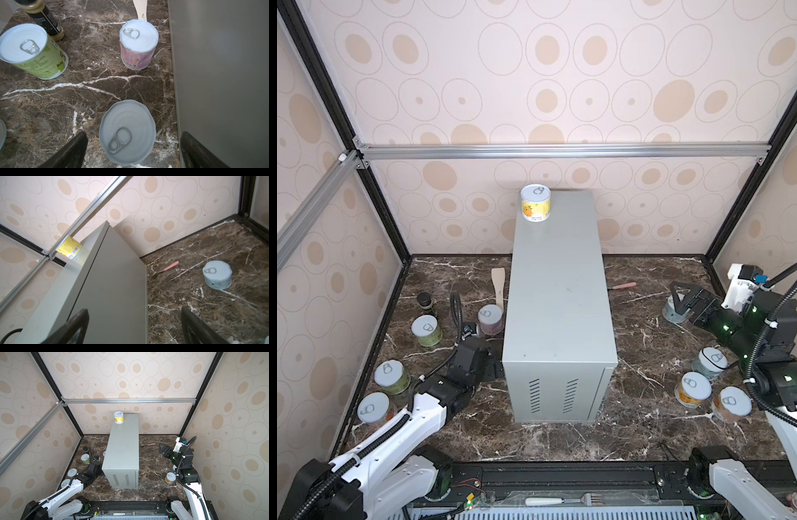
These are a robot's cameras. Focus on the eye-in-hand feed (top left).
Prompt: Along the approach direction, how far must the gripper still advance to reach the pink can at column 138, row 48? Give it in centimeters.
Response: That'd be 12.0 centimeters.

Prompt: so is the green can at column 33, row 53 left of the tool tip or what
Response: yes

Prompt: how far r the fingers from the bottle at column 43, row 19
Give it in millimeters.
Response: About 262 millimeters.

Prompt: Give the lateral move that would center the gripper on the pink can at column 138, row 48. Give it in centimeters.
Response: Close to 1.2 centimeters right.

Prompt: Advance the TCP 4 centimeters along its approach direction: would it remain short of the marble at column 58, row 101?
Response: yes

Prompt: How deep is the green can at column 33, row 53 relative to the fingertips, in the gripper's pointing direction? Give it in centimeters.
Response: Close to 9.6 centimeters.

